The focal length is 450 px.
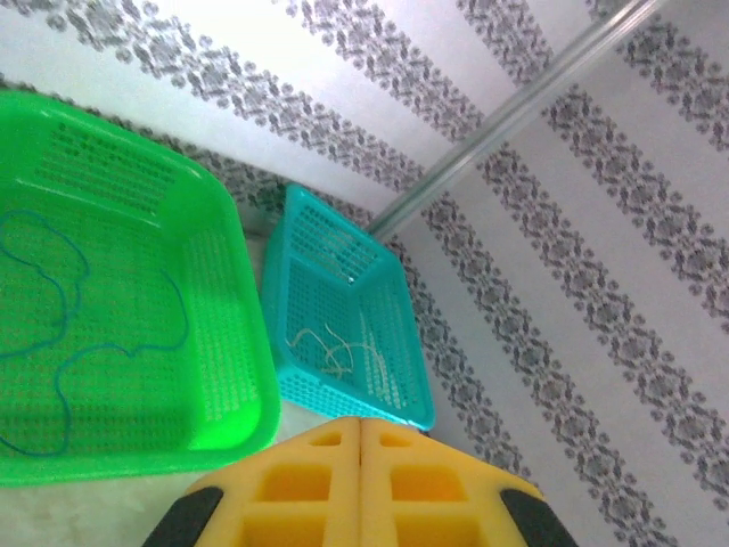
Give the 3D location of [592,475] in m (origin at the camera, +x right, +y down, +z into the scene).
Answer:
(0.345, 0.290, 0.648)

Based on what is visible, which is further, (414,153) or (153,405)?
(414,153)

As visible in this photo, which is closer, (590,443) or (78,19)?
(78,19)

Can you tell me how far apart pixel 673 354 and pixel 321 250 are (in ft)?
1.785

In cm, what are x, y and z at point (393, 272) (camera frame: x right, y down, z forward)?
(6.5, -0.8, 79.7)

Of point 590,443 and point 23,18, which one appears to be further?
point 590,443

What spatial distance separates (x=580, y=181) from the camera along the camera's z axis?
2.293 feet

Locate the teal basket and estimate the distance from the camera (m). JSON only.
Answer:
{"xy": [393, 308], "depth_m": 0.748}

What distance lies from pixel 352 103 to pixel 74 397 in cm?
48.3

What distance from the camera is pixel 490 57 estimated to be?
65.4cm

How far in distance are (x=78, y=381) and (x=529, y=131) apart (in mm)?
734

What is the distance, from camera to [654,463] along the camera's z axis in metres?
0.605

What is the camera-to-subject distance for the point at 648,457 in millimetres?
610

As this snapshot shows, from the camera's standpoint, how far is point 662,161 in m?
0.633

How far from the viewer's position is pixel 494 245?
77.5 centimetres

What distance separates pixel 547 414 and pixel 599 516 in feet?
0.499

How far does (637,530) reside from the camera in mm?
609

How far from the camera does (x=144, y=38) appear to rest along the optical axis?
1.436 ft
